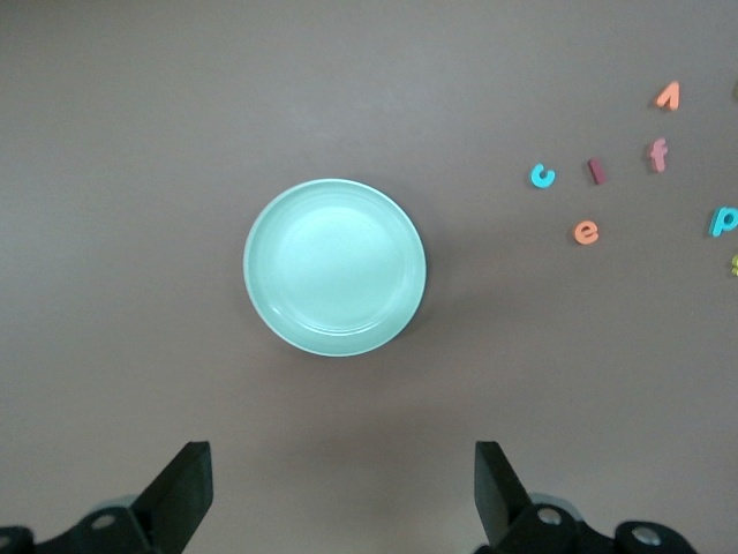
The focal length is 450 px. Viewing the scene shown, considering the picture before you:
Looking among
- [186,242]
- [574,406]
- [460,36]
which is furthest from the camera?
[574,406]

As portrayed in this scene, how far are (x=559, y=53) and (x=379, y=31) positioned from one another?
0.186 m

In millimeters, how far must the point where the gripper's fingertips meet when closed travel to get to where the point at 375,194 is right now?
339

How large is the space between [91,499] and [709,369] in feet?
2.624

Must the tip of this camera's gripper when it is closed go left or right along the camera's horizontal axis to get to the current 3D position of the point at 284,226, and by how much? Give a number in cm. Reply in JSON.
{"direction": "left", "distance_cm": 8.7}

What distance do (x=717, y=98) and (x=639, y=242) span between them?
0.533ft

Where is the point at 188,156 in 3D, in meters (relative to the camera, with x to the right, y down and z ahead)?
(-0.201, -0.137, 0.486)

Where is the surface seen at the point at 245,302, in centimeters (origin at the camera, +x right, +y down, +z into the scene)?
(-14.9, 2.4, 52.3)

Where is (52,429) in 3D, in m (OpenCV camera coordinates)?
(-0.410, 0.189, 0.567)

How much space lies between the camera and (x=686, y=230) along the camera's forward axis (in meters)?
0.491

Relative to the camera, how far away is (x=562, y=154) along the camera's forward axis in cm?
47.7

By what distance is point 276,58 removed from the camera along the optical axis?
1.516ft

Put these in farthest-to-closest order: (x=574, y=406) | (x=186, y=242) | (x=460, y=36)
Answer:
(x=574, y=406) → (x=186, y=242) → (x=460, y=36)

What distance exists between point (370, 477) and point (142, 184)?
0.446 m

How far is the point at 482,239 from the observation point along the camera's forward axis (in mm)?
499

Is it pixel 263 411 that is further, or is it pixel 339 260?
pixel 263 411

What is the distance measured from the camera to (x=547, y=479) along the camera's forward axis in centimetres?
56.7

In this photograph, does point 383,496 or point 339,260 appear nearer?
point 339,260

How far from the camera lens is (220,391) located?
549 millimetres

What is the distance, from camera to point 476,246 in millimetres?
501

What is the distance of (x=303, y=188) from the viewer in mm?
472

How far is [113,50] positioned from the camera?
46.4 cm

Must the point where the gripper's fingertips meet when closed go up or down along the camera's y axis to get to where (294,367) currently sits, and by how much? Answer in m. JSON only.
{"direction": "down", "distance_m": 0.041}

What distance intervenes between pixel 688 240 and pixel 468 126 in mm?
279

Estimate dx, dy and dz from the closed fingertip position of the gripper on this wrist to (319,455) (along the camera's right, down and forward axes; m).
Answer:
(-0.056, 0.157, 0.402)

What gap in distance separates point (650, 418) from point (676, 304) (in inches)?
5.75
